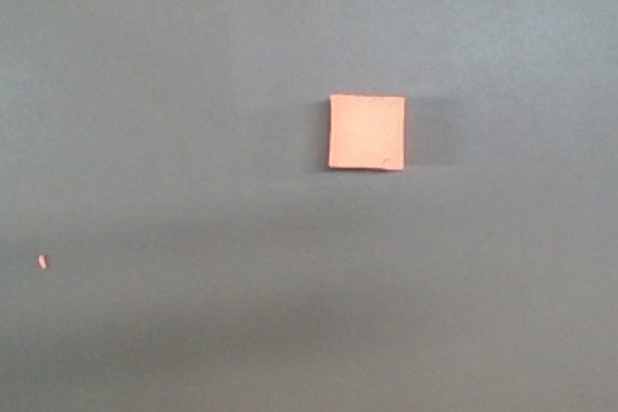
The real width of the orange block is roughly 6 cm.
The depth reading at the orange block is 60 cm.
